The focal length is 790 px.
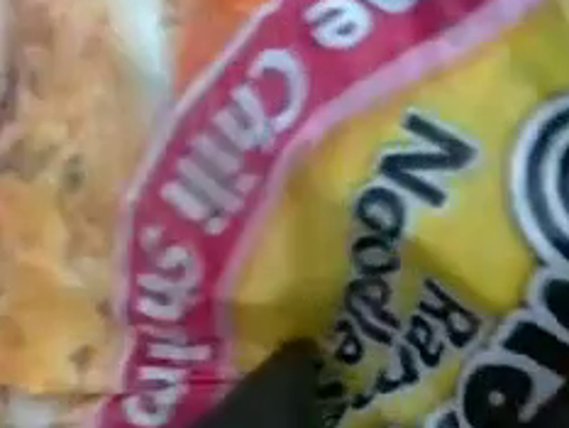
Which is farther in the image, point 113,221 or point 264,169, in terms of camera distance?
point 113,221

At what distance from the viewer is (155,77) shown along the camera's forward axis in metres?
0.114

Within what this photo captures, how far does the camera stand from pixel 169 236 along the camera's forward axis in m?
0.108

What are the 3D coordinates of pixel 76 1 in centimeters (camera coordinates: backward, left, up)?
(-12.5, 3.2, 3.3)

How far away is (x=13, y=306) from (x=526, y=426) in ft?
0.294

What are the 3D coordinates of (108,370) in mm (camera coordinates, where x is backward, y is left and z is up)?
(-122, 27, -24)

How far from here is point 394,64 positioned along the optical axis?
9.0cm

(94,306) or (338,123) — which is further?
(94,306)

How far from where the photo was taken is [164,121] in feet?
0.366

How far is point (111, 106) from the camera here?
122 mm

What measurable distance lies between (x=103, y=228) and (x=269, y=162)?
1.45 inches

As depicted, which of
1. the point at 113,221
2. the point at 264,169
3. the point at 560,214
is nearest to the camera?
the point at 560,214

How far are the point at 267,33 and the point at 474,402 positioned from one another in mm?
51

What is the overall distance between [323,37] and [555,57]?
0.091ft

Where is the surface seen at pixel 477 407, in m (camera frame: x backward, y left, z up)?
(-0.085, -0.021, -0.021)

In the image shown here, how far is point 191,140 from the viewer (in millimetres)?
106

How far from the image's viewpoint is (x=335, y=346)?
0.096m

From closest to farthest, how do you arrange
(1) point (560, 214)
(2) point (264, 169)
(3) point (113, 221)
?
(1) point (560, 214) → (2) point (264, 169) → (3) point (113, 221)

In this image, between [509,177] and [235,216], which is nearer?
[509,177]

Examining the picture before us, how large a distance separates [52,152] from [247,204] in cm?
4.7

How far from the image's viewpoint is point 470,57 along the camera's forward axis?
0.281 ft

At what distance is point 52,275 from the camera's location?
13.1cm
